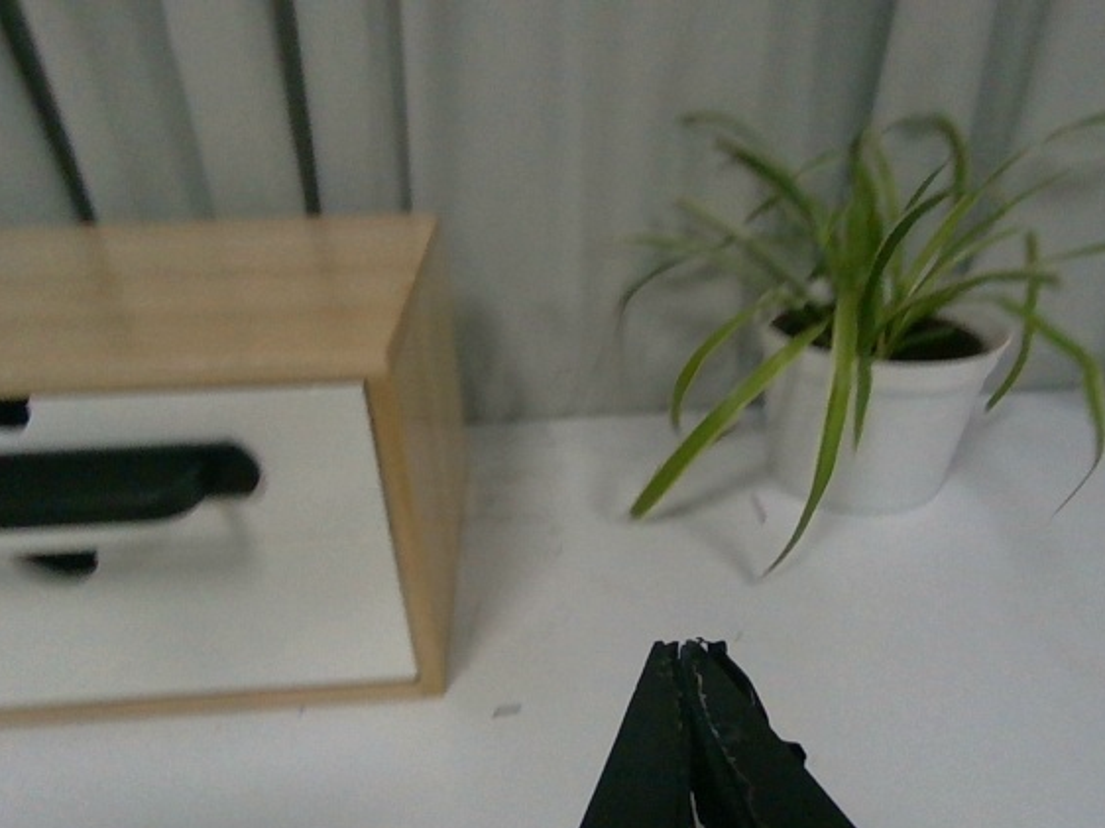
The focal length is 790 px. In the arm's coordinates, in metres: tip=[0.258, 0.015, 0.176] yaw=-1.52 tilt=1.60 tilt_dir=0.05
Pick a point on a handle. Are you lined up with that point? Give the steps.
Handle: pixel (136, 482)
Spot straight below the gripper: below the image
Gap right in the image ≈ -0.194 m
Gap up in the image ≈ 0.207 m
Image right, in the arm's axes = (cos(yaw), sin(yaw)) = (cos(-1.52), sin(-1.52)) = (0.051, -0.999)
Image up, in the arm's axes = (-sin(yaw), cos(yaw)) = (0.999, 0.051)
Move = gap right × image right + gap up × image up = -0.194 × (0.051, -0.999) + 0.207 × (0.999, 0.051) = (0.197, 0.204) m
Target = tip + move = (0.258, 0.015) + (0.197, 0.204) = (0.455, 0.219) m
Length of the move = √(0.197² + 0.204²) = 0.284 m
Lined up (within 0.02 m)? 0.284 ≥ 0.02, so no
